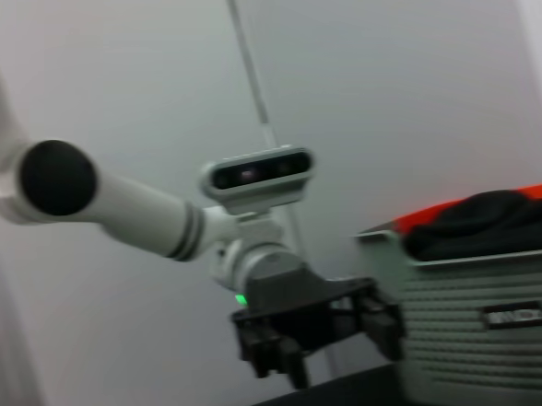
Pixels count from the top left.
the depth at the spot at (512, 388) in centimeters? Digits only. 53.0
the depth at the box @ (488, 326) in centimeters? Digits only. 53.7
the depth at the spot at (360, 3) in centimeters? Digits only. 78.5
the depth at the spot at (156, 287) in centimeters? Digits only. 73.8
